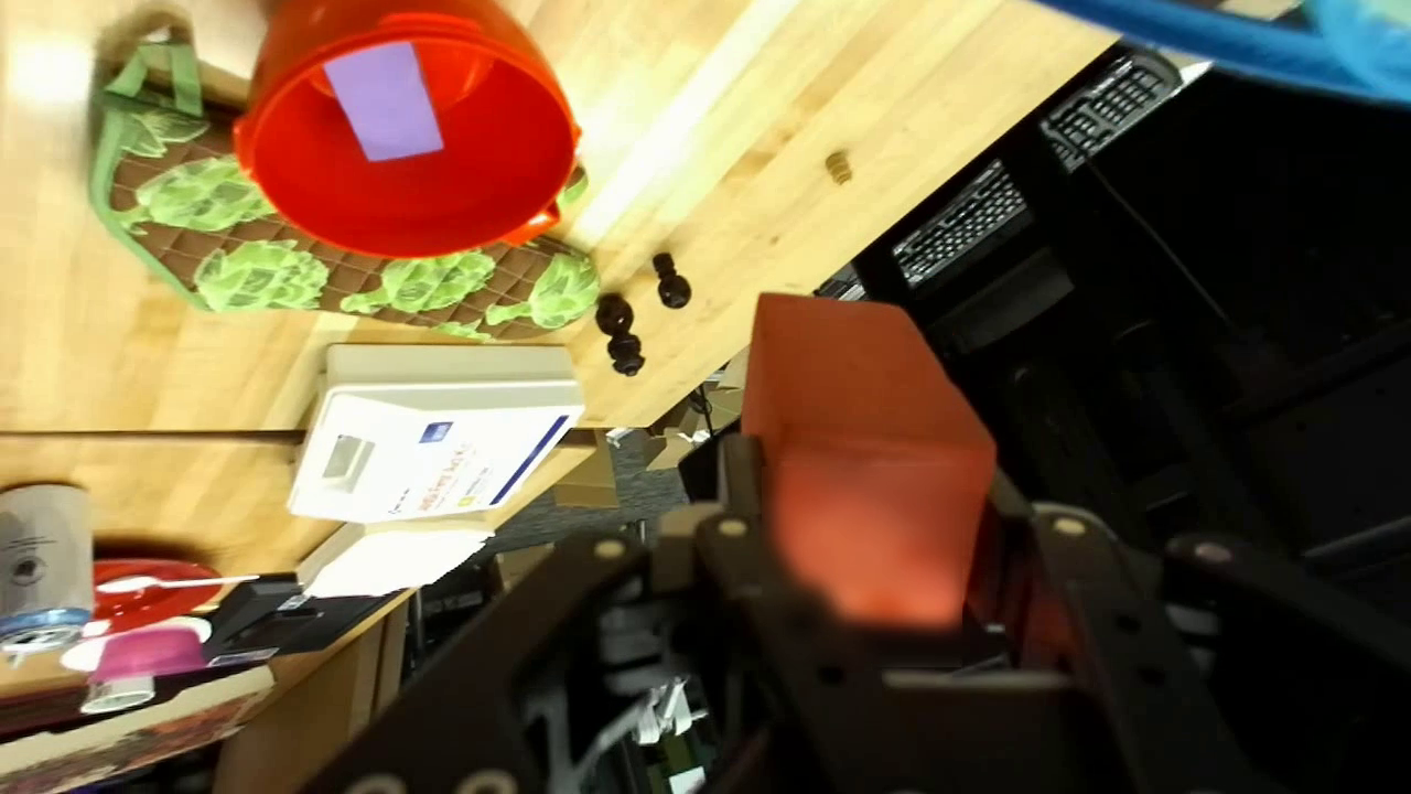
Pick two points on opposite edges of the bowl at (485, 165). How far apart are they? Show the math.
Real size ≈ 13.4 cm
Edges: (234, 129), (579, 129)
Size in the image = 579 − 234 = 345 px
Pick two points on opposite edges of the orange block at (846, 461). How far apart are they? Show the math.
Real size ≈ 4.1 cm
Edges: (762, 454), (994, 475)
Size in the image = √((994 − 762)² + (475 − 454)²) = 233 px
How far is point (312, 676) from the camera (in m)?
1.445
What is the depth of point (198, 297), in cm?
45.4
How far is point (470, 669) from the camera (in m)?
0.092
